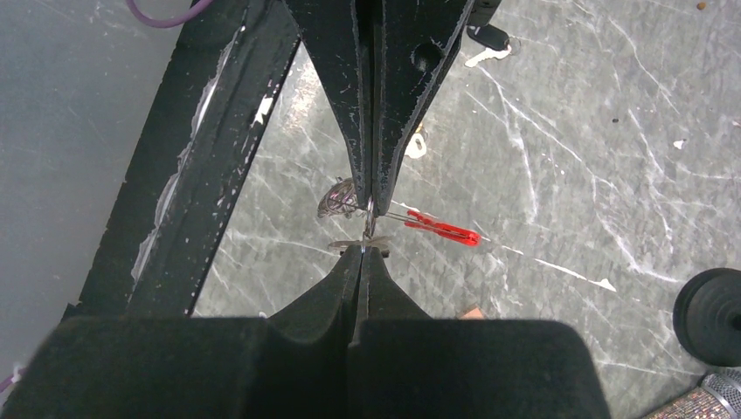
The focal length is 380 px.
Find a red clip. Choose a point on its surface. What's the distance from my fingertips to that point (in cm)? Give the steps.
Where the fingertips would meet: at (362, 255), depth: about 14.9 cm
Red clip: at (464, 236), depth: about 42.0 cm
Ahead = object depth - fingertip depth = 42.0 - 14.9 = 27.1 cm
Right of the fingertips: about 10.2 cm
Down from the fingertips: about 1.3 cm
Distance = sqrt(ahead^2 + right^2 + down^2) = sqrt(27.1^2 + 10.2^2 + 1.3^2) = 29.0 cm
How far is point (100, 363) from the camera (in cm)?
3.1
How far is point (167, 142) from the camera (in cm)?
40.6
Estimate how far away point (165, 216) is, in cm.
41.0
